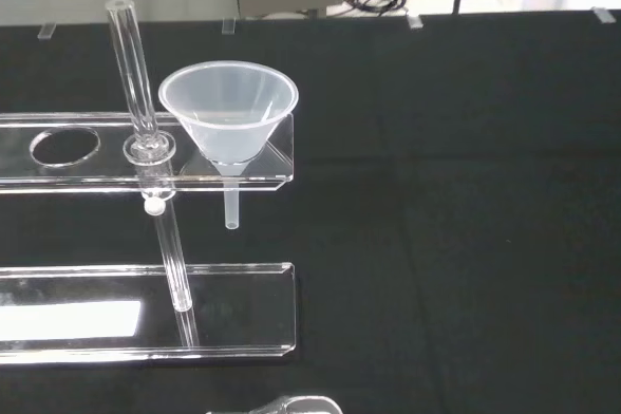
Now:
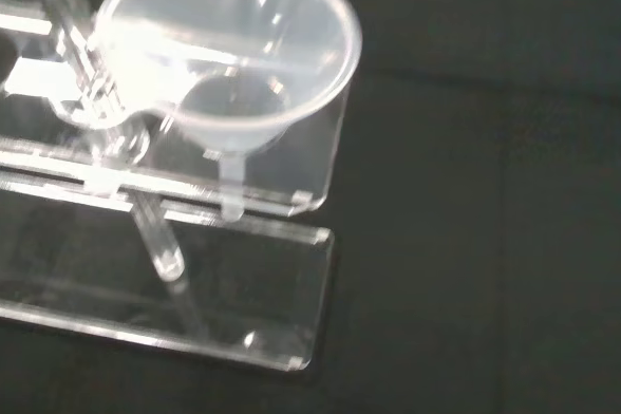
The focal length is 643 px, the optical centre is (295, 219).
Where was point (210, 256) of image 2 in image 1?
[209, 293]
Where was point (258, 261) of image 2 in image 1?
[244, 291]
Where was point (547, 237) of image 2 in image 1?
[439, 244]
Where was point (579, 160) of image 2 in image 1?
[448, 196]
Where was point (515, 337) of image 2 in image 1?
[432, 306]
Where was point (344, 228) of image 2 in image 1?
[301, 261]
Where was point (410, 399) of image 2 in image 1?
[371, 356]
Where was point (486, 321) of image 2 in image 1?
[410, 300]
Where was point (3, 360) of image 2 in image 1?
[68, 386]
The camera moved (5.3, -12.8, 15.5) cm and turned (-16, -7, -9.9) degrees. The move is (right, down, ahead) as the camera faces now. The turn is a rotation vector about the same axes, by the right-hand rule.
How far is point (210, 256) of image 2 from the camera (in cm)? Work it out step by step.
Match in image 1: (209, 293)
Lens distortion: small
Corrected for the turn = (209, 293) rotated by (16, 7, 9.9) degrees = (292, 104)
Shift in y = 104 − 256 = -152 px
Pixels from centre = 104 − 219 = -115 px
Depth = (focal length × move down − pixels from centre × move ahead) / shift = (643 × (-12.8) − (-115) × 15.5) / (-152) = (-8230.4 − (-1782.5)) / (-152) = -6447.9 / (-152) = 42.4 cm
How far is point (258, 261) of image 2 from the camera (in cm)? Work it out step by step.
Match in image 1: (244, 291)
Lens distortion: small
Corrected for the turn = (244, 291) rotated by (16, 7, 9.9) degrees = (327, 108)
Shift in y = 108 − 261 = -153 px
Pixels from centre = 108 − 219 = -111 px
Depth = (focal length × move down − pixels from centre × move ahead) / shift = (643 × (-12.8) − (-111) × 15.5) / (-153) = (-8230.4 − (-1720.5)) / (-153) = -6509.9 / (-153) = 42.5 cm
